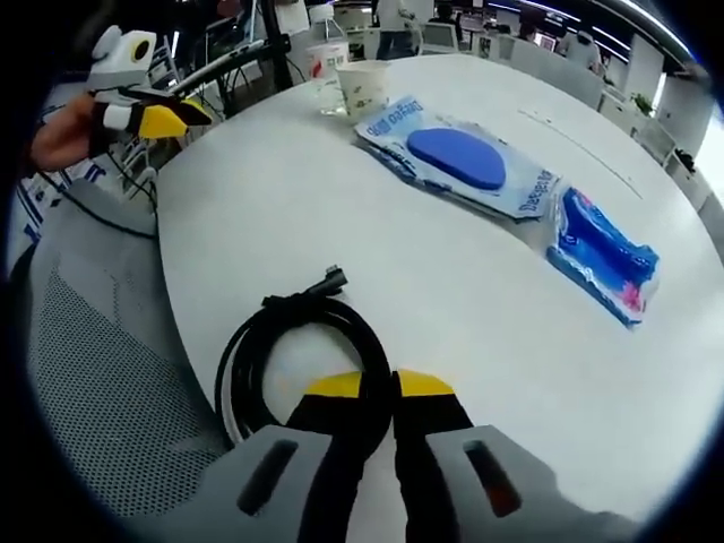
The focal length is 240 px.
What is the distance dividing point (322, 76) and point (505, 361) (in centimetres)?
36.4

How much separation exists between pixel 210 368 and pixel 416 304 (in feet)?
0.49

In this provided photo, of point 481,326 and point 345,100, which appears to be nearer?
point 481,326

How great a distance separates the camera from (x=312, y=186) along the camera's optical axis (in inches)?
8.40

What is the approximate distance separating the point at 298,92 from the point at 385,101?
0.967ft

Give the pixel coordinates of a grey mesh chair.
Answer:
(102,373)

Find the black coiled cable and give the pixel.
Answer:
(289,351)

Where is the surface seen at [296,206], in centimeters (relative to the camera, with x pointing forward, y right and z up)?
(20.1, -6.6, 5.2)

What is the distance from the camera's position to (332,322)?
0.14 meters

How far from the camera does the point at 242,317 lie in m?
0.15

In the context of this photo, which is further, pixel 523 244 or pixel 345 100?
pixel 345 100

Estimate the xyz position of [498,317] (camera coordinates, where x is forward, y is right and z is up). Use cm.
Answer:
(13.6, 8.1, -3.4)

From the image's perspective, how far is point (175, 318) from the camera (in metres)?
0.15

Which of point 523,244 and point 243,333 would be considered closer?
point 243,333

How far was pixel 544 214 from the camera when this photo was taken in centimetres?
14.6

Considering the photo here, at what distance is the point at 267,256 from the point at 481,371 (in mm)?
170

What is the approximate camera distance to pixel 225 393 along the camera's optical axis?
0.396ft

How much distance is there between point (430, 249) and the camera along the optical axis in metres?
0.17

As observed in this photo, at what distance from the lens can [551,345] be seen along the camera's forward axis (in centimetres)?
12.1
